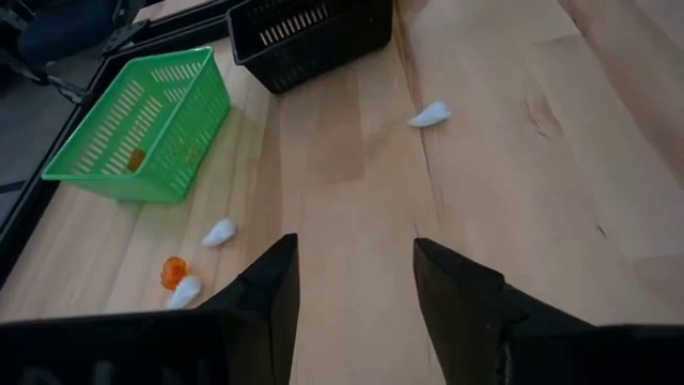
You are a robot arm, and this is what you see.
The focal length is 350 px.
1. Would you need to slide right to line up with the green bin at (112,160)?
no
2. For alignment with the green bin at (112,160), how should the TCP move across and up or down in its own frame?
left by 23.7 cm, then down by 2.7 cm
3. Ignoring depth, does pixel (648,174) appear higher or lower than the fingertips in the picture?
higher
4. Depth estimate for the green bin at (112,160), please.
33.5 cm
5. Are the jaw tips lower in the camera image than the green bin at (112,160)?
yes
